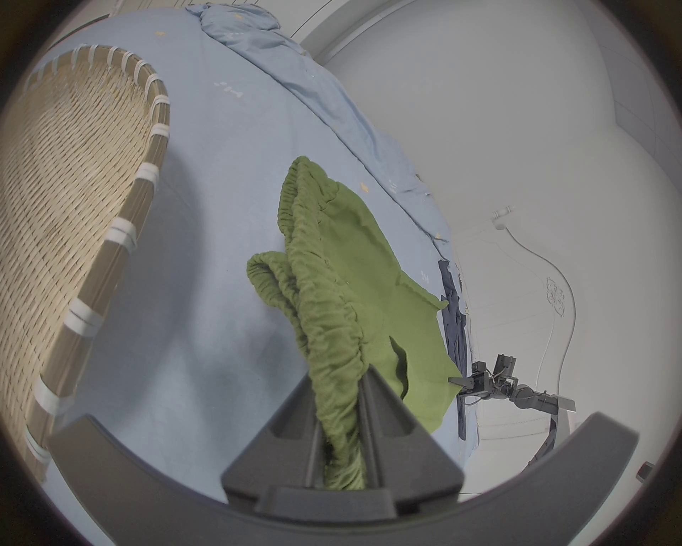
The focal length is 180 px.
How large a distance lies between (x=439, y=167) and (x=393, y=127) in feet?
1.76

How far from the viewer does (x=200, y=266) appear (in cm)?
11.6

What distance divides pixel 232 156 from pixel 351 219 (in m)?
0.15

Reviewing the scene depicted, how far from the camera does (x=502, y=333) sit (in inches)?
30.52

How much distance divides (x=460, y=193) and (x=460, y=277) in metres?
0.89

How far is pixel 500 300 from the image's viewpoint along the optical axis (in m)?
0.86

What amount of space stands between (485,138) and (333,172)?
162.7cm

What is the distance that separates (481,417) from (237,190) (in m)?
1.28

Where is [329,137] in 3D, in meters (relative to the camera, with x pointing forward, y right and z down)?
(0.357, -0.026, -0.306)

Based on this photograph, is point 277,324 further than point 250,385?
Yes

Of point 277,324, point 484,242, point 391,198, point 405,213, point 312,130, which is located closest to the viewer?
point 277,324

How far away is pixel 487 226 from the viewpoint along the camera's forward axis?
1.08 metres

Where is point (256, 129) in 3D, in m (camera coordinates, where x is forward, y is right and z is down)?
(0.199, -0.115, -0.197)

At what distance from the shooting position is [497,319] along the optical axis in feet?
2.72

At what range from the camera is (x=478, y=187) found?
133.9 cm

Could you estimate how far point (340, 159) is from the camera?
0.36 meters

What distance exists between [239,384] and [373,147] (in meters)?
0.60

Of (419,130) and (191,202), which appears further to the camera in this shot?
(419,130)

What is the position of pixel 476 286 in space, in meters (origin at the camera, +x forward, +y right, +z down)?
(1.008, 0.871, 0.085)

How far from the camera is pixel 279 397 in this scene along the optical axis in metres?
0.13

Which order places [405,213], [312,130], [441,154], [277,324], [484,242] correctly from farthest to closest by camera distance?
[441,154] > [484,242] > [405,213] > [312,130] > [277,324]

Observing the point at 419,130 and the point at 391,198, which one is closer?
the point at 391,198

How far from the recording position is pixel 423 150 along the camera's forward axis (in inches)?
49.47
